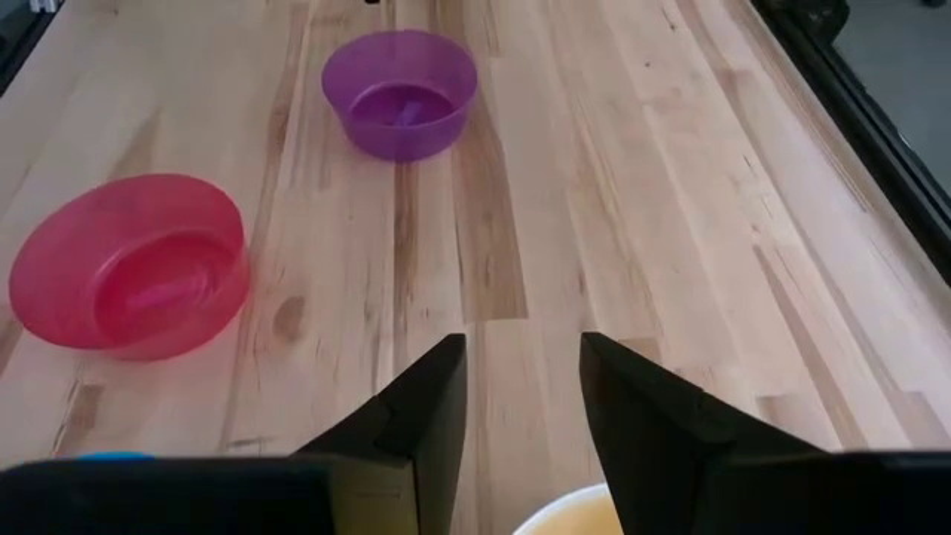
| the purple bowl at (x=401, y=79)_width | 11.6cm |
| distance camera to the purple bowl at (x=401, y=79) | 42.5cm |
